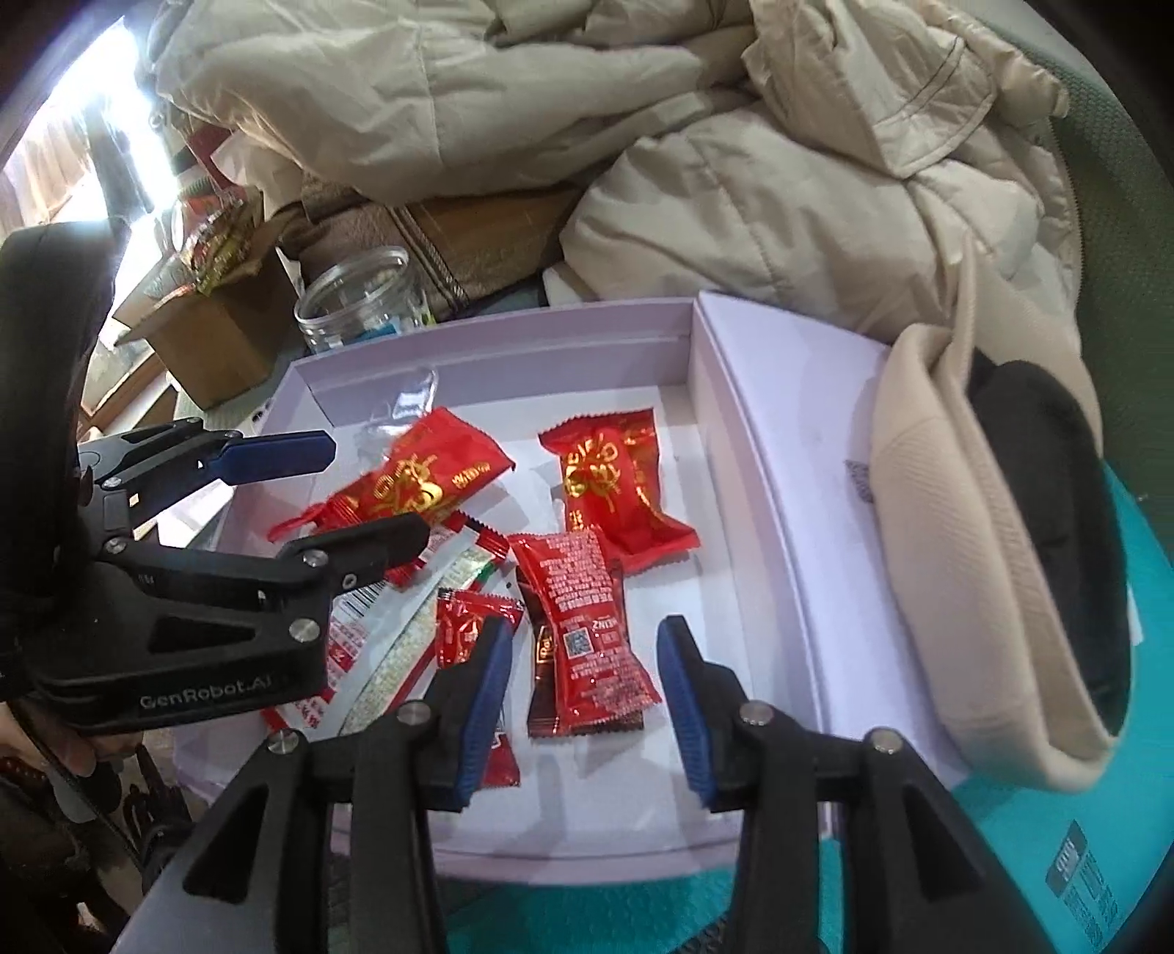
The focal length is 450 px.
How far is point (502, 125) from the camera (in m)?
0.182
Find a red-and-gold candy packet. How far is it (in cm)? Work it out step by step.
Position in the image: (609, 455)
Opposite edges: (590, 416), (645, 568)
Size in pixels = √((645 - 590)² + (568 - 416)²) = 162 px
Real size ≈ 6.9 cm
Distance = focal length · real size / size in pixels = 450 · 6.9 / 162 = 19.2 cm
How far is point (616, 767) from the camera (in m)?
0.145
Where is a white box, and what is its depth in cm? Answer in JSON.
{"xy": [760, 395], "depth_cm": 15.7}
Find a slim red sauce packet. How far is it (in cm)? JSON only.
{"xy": [601, 680], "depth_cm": 14.5}
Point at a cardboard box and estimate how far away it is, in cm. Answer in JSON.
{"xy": [221, 343], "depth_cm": 25.4}
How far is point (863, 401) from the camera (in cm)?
16.8
